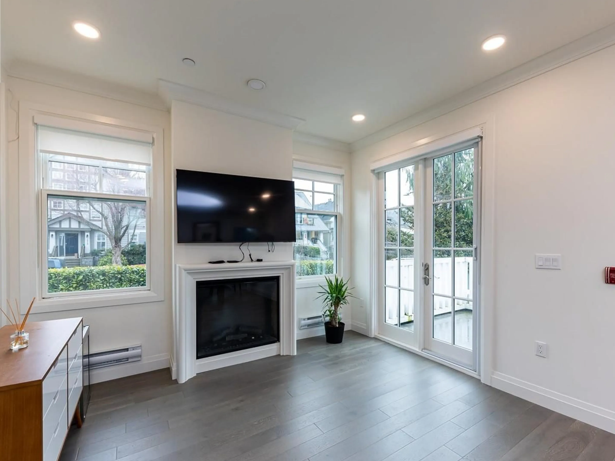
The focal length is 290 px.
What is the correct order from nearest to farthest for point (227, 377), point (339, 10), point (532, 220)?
point (339, 10) < point (532, 220) < point (227, 377)

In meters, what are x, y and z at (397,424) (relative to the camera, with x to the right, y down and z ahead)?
(0.65, 1.40, 1.98)

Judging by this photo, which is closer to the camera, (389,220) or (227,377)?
(227,377)

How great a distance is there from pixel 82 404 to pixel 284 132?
10.5 feet

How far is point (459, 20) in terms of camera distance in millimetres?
1964

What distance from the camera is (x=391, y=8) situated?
187 centimetres

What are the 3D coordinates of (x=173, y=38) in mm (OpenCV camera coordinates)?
(-959, -1378, 2198)

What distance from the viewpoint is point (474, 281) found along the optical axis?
2.77m

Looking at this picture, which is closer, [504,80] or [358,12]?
[358,12]

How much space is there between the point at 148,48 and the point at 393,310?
3.69 meters

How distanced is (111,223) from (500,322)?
380 cm

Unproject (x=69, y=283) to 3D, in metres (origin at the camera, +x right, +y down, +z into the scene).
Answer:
(-2.19, 0.50, 2.74)

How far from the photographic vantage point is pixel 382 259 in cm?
391

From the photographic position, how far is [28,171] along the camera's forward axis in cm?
259

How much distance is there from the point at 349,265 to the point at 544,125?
108 inches

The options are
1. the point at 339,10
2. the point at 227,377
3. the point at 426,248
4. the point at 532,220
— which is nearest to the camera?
the point at 339,10

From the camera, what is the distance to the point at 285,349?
3.34 metres

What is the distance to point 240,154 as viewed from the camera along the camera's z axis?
3.27 metres

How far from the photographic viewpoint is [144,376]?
112 inches

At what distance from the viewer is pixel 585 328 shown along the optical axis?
2002mm

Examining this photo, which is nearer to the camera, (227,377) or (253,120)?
(227,377)

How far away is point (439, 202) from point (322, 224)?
5.40 feet

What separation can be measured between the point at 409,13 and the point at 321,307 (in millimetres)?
3341
